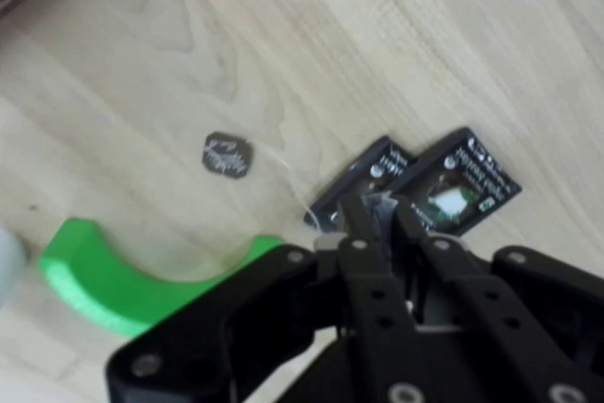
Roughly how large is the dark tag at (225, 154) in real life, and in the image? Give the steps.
Actual size ≈ 2.9 cm
Edge pixels: (202, 148), (251, 162)
Size in the image = √((251 − 202)² + (162 − 148)²) = 51 px
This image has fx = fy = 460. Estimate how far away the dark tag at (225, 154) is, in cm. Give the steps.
Depth = focal length × actual size ÷ size in the image = 460 × 2.9 ÷ 51 = 26.2 cm
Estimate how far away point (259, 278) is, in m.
0.110
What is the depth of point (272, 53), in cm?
23.5
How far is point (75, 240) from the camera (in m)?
0.284
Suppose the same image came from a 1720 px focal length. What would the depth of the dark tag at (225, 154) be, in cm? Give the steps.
Depth = focal length × actual size ÷ size in the image = 1720 × 2.9 ÷ 51 = 97.8 cm
